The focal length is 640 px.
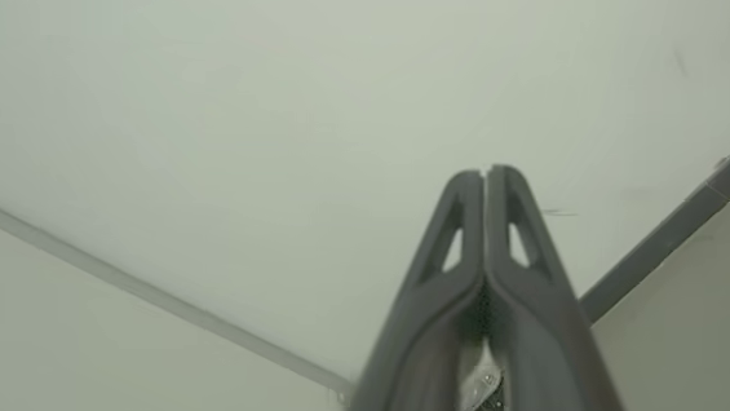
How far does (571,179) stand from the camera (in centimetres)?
90.1

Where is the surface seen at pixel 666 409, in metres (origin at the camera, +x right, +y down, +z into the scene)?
(0.389, 0.265, 0.782)

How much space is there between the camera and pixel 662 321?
2.847 feet

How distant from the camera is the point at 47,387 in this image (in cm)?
94.5

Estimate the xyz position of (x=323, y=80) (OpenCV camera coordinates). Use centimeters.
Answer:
(-5.4, -16.7, 87.8)

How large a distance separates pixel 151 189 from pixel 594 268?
696 millimetres

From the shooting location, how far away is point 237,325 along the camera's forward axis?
1176 millimetres

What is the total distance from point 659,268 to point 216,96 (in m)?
0.694

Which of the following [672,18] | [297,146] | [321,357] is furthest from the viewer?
[321,357]

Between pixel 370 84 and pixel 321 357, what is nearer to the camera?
pixel 370 84

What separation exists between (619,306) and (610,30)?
0.441 m

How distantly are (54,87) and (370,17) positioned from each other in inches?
17.89

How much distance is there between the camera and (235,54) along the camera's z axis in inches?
34.46

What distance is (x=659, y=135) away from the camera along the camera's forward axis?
2.756ft

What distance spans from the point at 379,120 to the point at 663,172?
0.411 metres

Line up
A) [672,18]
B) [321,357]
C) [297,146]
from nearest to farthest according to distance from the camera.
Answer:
[672,18]
[297,146]
[321,357]

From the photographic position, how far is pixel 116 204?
105.6 centimetres

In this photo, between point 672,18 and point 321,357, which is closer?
point 672,18

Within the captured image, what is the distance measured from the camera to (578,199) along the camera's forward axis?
917 mm

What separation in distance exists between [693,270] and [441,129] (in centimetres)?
41.3

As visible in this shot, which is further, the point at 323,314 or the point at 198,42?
the point at 323,314

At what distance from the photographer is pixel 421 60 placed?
836 millimetres

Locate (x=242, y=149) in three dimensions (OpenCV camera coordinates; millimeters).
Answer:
(-175, -81, 961)
